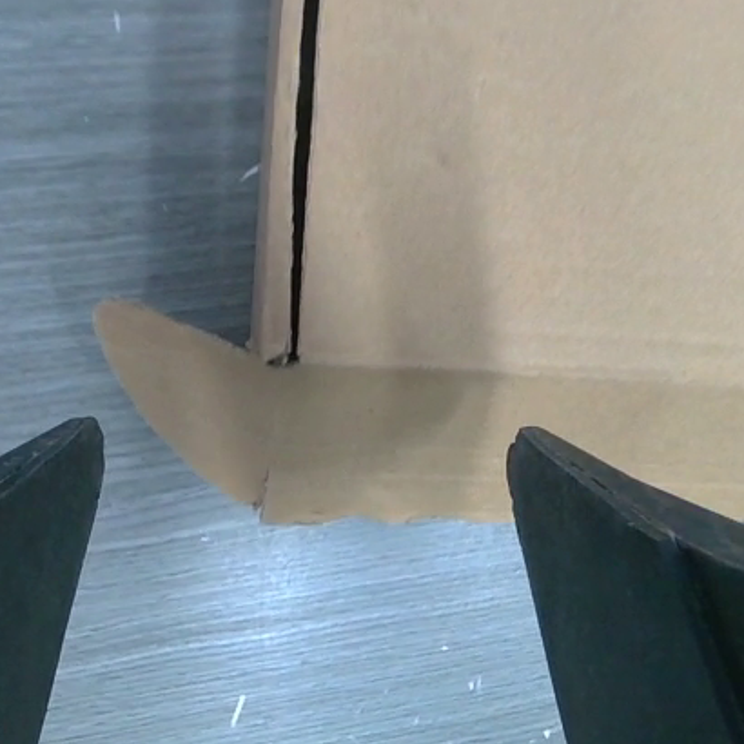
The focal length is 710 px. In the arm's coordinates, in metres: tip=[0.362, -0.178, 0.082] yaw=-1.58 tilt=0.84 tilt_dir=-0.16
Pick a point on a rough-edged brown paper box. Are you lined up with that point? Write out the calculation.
Rough-edged brown paper box: pixel (592, 207)
Going straight down, the gripper lands at: (263, 395)
Offset right in the picture ≈ 0.067 m
Offset up in the picture ≈ 0.049 m
Picture right, in the arm's axes = (cos(yaw), sin(yaw)) = (cos(-1.58), sin(-1.58)) = (-0.009, -1.000)
Picture up, in the arm's axes = (-sin(yaw), cos(yaw)) = (1.000, -0.009)
Move = offset right * picture right + offset up * picture up = 0.067 * (-0.009, -1.000) + 0.049 * (1.000, -0.009) = (0.048, -0.067) m
Goal = tip + move = (0.362, -0.178) + (0.048, -0.067) = (0.410, -0.245) m
Length of the move = sqrt(0.048^2 + (-0.067)^2) = 0.082 m
Lined up (within 0.02 m)? 0.082 >= 0.02, so no
